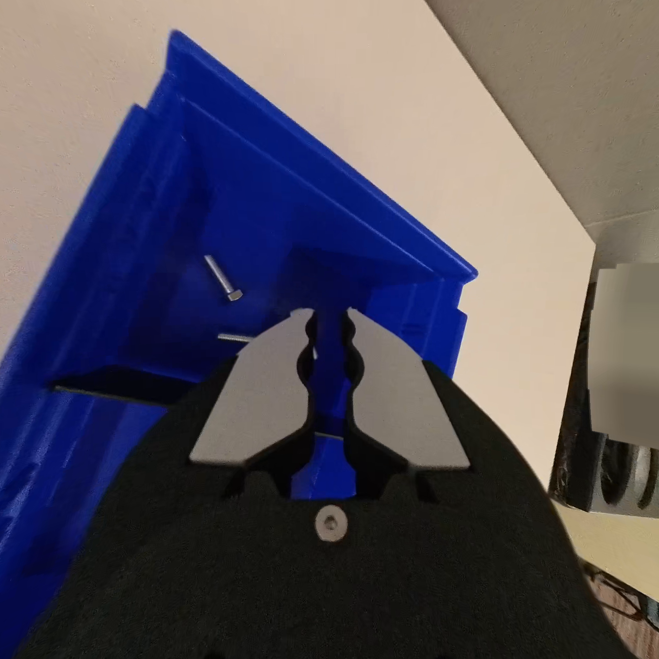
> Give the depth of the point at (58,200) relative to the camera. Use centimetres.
I'd estimate 16.5 centimetres.
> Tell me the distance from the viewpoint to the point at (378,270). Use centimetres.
Roughly 24.4 centimetres from the viewpoint.
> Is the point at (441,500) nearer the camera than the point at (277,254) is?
Yes
